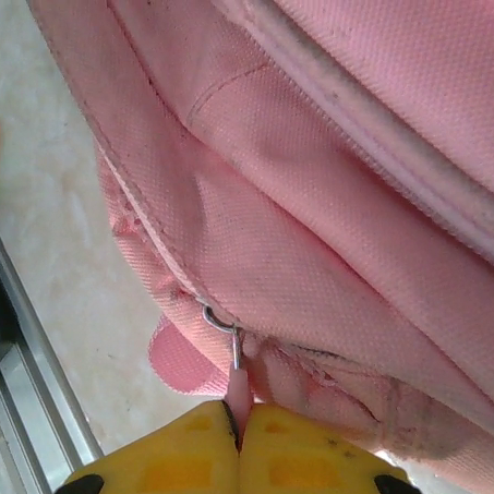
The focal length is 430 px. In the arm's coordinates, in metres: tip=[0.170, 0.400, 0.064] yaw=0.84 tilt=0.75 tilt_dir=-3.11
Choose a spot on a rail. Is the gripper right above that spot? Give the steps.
Rail: at (21, 361)
Going straight down, the gripper lands at: (329, 384)
Offset right in the image ≈ -0.171 m
Offset up in the image ≈ -0.006 m, ignoring height (the point only appears above the landing spot because of the viewpoint)
Image right, in the arm's axes = (cos(yaw), sin(yaw)) = (cos(0.84), sin(0.84)) = (0.667, 0.745)
Image up, in the arm's axes = (-sin(yaw), cos(yaw)) = (-0.745, 0.667)
Move = offset right × image right + offset up × image up = -0.171 × (0.667, 0.745) + (-0.006) × (-0.745, 0.667) = (-0.110, -0.131) m
Goal = tip + move = (0.170, 0.400) + (-0.110, -0.131) = (0.060, 0.269) m
Distance to move = √((-0.110)² + (-0.131)²) = 0.171 m
Lined up (within 0.02 m)? 0.171 ≥ 0.02, so no
